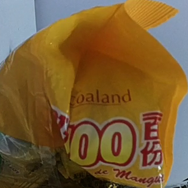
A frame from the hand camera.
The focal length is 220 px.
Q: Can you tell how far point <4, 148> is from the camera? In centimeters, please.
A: Approximately 10.1 centimeters.
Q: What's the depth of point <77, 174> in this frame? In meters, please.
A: Approximately 0.094 meters.
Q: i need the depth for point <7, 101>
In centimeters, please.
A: Approximately 10.5 centimeters.
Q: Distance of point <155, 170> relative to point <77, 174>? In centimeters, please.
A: Approximately 3.5 centimeters.
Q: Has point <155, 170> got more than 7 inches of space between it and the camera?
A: No.
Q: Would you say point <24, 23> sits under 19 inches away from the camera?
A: No.
